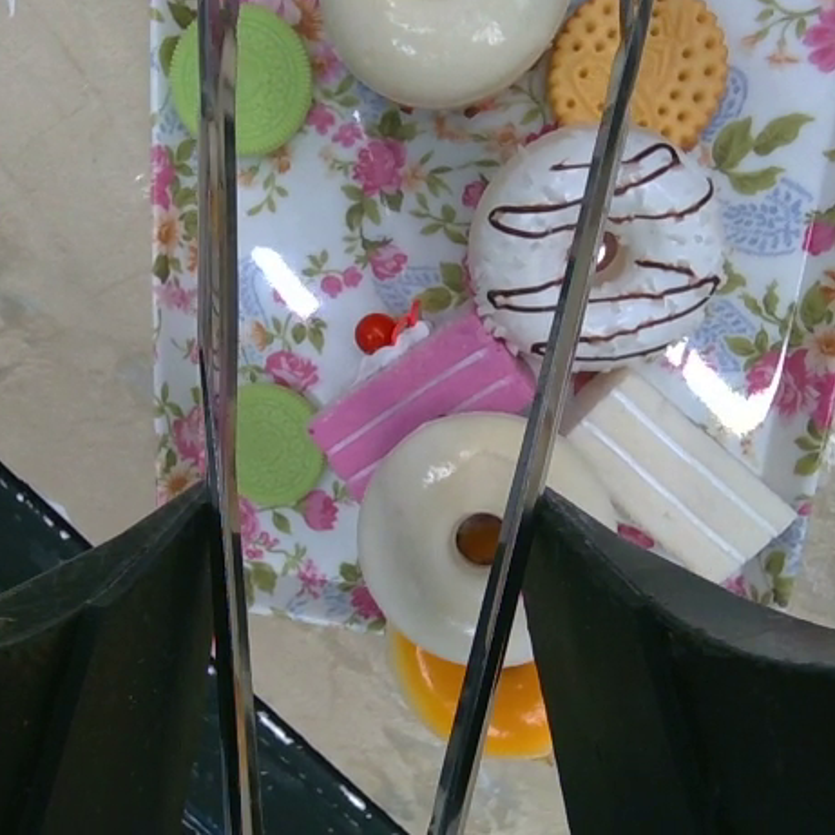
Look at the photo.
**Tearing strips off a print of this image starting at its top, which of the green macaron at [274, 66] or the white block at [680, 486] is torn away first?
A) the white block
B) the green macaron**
B)

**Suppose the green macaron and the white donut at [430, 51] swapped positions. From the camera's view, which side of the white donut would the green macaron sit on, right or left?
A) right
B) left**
A)

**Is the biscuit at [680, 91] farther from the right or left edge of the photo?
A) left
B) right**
A)

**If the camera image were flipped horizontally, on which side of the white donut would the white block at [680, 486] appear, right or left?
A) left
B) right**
A)

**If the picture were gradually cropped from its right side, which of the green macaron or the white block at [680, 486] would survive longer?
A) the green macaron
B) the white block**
A)

